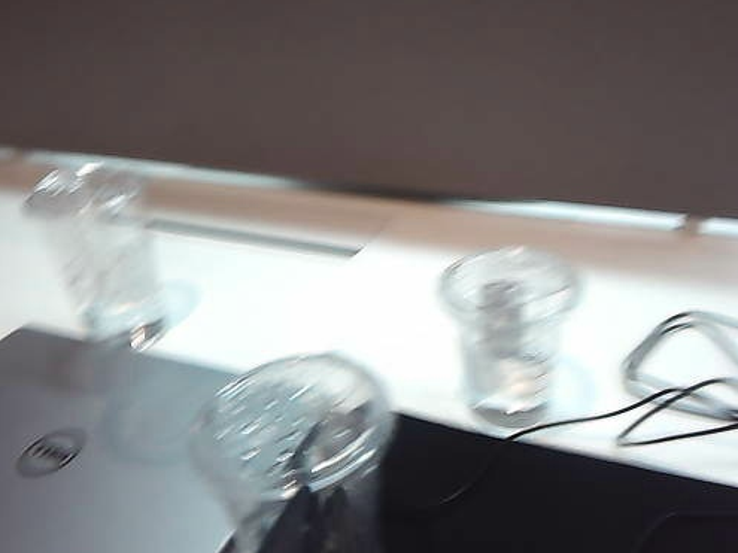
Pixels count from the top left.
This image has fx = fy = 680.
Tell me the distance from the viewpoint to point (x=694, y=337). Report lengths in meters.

It's roughly 0.541 m from the lens.

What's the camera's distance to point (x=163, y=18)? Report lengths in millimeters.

I'd estimate 814 mm.

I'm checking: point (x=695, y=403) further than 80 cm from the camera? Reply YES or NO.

NO

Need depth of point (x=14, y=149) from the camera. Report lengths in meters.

The camera is 1.092 m from point (x=14, y=149).

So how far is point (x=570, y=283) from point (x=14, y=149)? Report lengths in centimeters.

About 97.6 cm apart.

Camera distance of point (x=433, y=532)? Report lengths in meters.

I'd say 0.406 m.

